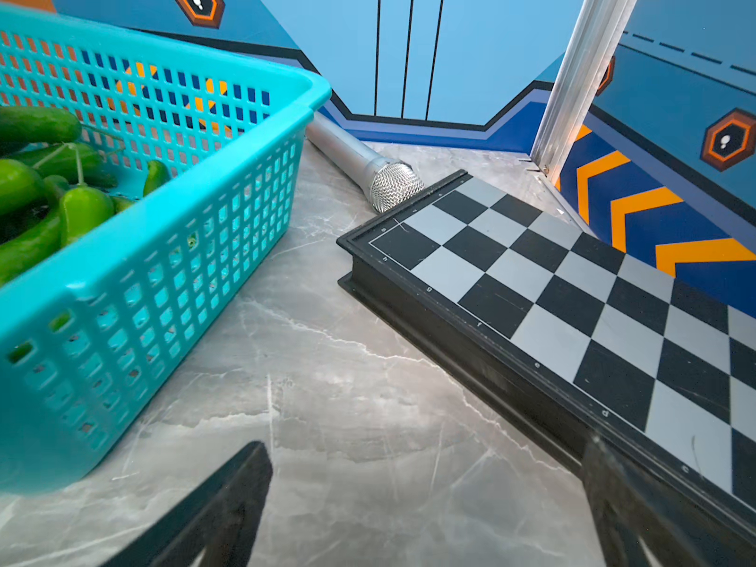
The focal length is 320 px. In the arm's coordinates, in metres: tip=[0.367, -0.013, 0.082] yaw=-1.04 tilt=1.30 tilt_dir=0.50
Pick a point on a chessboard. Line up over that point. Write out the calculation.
Chessboard: pixel (593, 304)
Spot straight below the gripper: (404, 525)
Offset right in the image ≈ 0.113 m
Offset up in the image ≈ 0.107 m
Image right, in the arm's axes = (cos(yaw), sin(yaw)) = (cos(-1.04), sin(-1.04)) = (0.506, -0.862)
Image up, in the arm's axes = (-sin(yaw), cos(yaw)) = (0.862, 0.506)
Move = offset right × image right + offset up × image up = 0.113 × (0.506, -0.862) + 0.107 × (0.862, 0.506) = (0.149, -0.043) m
New position = tip + move = (0.367, -0.013) + (0.149, -0.043) = (0.516, -0.056) m
Length of the move = √(0.149² + (-0.043)²) = 0.155 m
Lined up before the move (within 0.02 m)? 0.155 ≥ 0.02, so no
